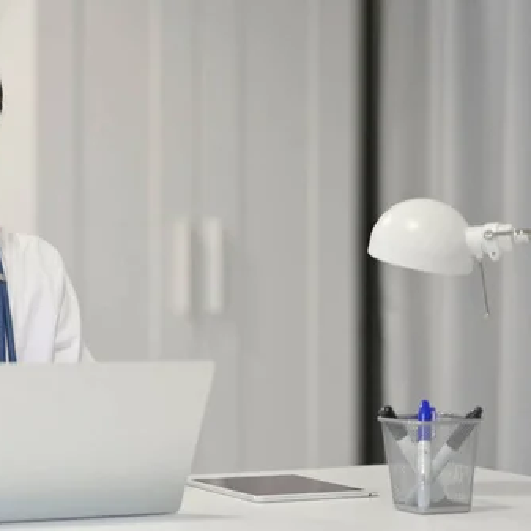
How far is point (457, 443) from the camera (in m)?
3.822
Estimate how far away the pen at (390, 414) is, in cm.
385.5
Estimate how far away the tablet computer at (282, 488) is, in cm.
396.6
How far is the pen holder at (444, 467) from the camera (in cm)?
382.4
